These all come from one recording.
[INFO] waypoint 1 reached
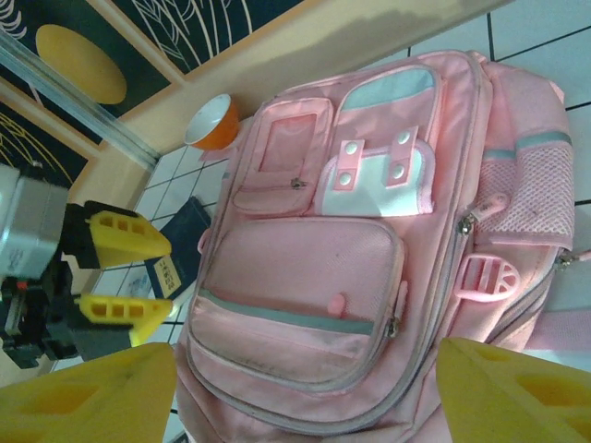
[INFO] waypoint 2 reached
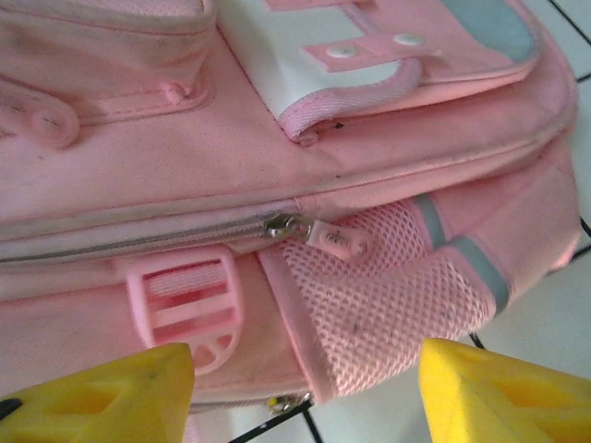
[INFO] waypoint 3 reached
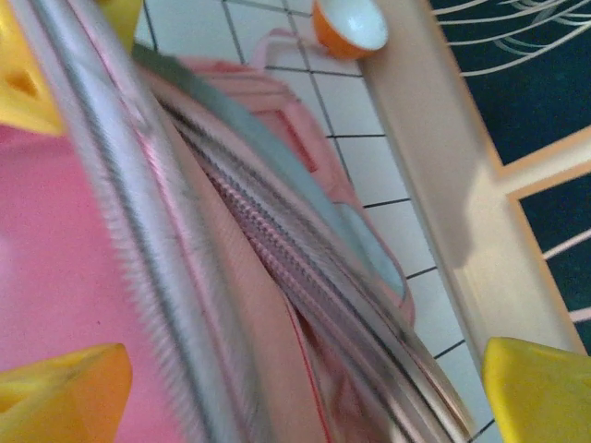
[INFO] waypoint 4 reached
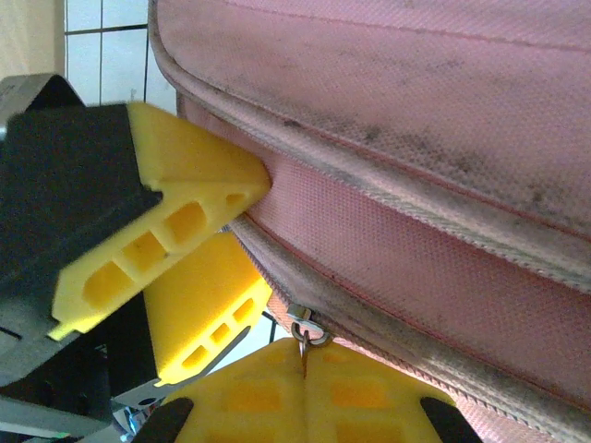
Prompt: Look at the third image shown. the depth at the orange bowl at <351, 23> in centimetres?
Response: Approx. 52.1 cm

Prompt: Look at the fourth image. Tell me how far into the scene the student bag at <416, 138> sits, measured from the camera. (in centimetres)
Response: Approx. 6.8 cm

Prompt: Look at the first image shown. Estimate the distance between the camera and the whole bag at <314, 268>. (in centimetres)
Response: Approx. 31.8 cm

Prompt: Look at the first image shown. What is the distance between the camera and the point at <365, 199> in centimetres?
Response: Approx. 33.1 cm

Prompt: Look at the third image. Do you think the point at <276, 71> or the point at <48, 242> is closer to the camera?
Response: The point at <48, 242>

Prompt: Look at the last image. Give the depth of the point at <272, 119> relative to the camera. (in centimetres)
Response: Approx. 8.4 cm

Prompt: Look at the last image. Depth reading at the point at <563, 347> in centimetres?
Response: Approx. 6.0 cm

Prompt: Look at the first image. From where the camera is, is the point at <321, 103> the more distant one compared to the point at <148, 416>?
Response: Yes

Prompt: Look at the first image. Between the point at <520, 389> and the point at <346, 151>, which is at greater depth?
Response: The point at <346, 151>

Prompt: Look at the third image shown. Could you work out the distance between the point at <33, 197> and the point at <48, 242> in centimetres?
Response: Approx. 3.2 cm

